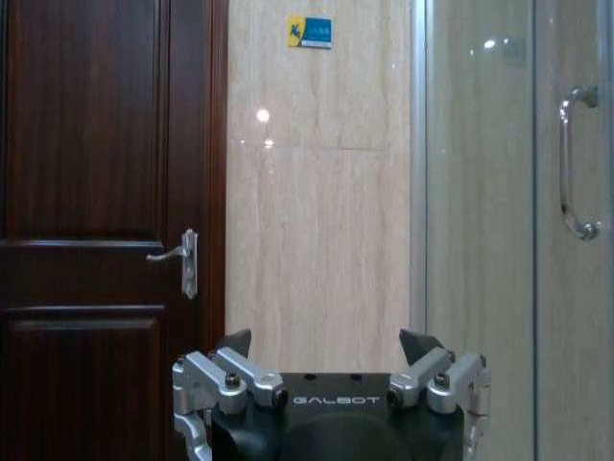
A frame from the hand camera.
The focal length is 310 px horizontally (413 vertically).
### Report the point-to-point distance between the point at 187,328 and the point at 440,124.
[a] 82.0cm [b] 177.6cm [c] 37.9cm
a

### In this picture, how far from the camera is the point at 153,370?
[a] 39.7cm [b] 26.8cm [c] 58.9cm [d] 87.2cm
d

### Next: the point at 529,301 or the point at 80,102, which is closer to the camera?
[a] the point at 529,301 [b] the point at 80,102
a

### I want to know how far the point at 293,427 is from the camera.
[a] 3.2cm [b] 21.7cm [c] 6.1cm [d] 11.5cm
d

### What distance is the point at 187,328 from the camera at?
[a] 277.2cm [b] 189.4cm [c] 88.4cm [d] 129.4cm
c

### Need depth of the point at 246,434 from the camera.
[a] 18.9cm [b] 11.4cm
b

### How far into the scene is the point at 440,124, counting from the camera?
[a] 44.1cm [b] 153.5cm [c] 82.3cm
c

